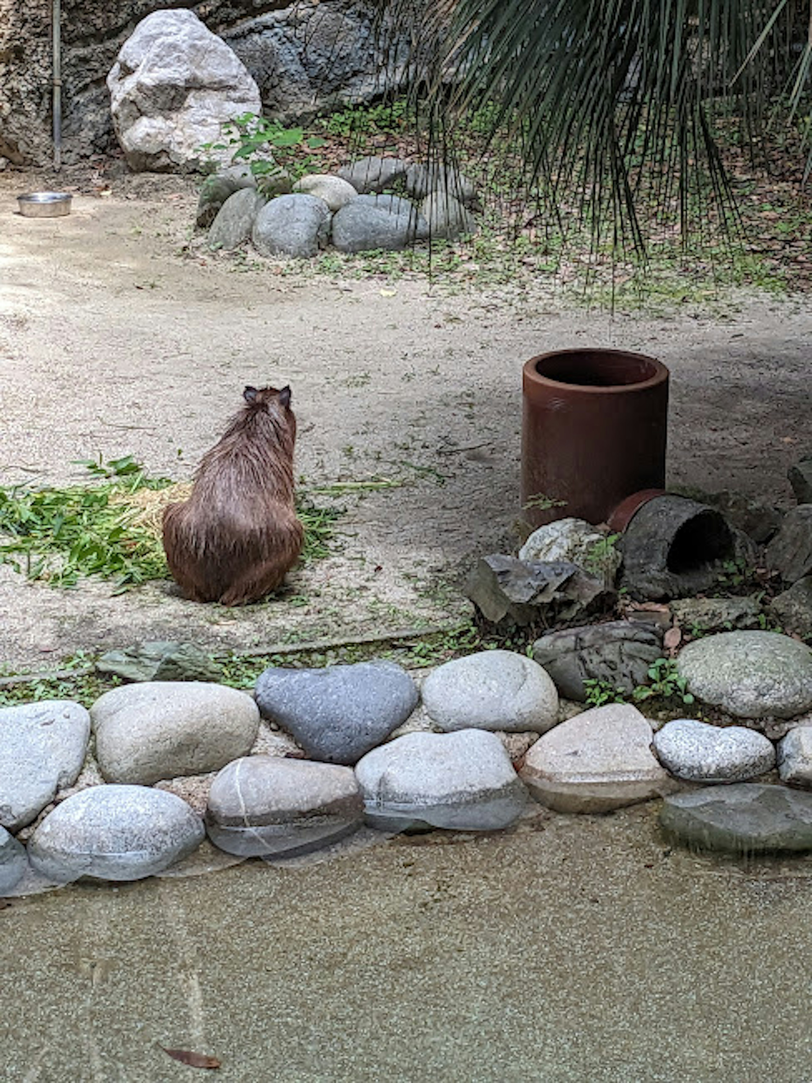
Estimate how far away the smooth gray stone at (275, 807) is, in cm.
340.8
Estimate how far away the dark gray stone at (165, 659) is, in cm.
377.5
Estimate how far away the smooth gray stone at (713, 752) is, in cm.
358.2
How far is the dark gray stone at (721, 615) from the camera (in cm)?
398.8
